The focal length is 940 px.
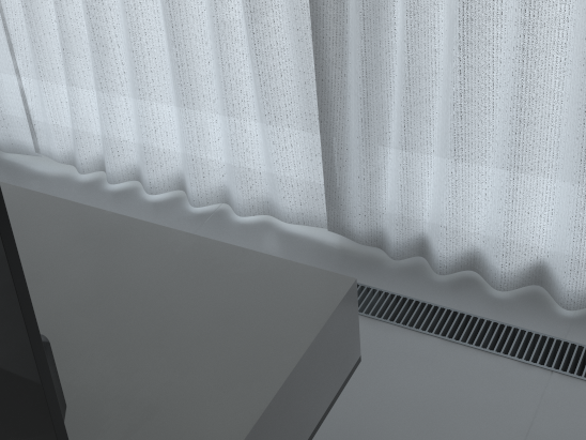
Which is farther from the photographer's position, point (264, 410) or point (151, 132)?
point (151, 132)

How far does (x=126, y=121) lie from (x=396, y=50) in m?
0.97

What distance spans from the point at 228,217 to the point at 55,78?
70 cm

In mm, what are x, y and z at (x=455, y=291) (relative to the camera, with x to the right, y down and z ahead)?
(410, 179, 2480)

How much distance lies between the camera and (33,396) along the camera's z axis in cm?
117

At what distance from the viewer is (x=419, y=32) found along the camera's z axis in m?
2.17

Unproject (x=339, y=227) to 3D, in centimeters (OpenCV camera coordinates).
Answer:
(13, 2, 262)

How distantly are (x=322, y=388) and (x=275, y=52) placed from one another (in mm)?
1021

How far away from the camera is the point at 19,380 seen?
1171 mm

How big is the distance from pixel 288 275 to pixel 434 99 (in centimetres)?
74

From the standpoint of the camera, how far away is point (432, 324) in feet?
7.85

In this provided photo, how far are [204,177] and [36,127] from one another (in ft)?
2.17

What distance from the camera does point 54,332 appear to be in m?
1.68

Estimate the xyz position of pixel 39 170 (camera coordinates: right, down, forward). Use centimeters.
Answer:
(-85, -16, 311)

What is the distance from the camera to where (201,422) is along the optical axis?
4.90 ft

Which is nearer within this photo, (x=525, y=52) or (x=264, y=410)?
(x=264, y=410)

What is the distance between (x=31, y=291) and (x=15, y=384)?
622 mm

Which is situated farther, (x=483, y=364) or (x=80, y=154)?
(x=80, y=154)

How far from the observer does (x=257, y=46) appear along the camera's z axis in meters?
2.40

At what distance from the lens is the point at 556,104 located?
2.15m

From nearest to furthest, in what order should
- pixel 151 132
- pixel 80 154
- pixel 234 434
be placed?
pixel 234 434 → pixel 151 132 → pixel 80 154

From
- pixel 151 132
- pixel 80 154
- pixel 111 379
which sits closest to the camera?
pixel 111 379

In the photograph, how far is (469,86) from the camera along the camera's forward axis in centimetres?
216
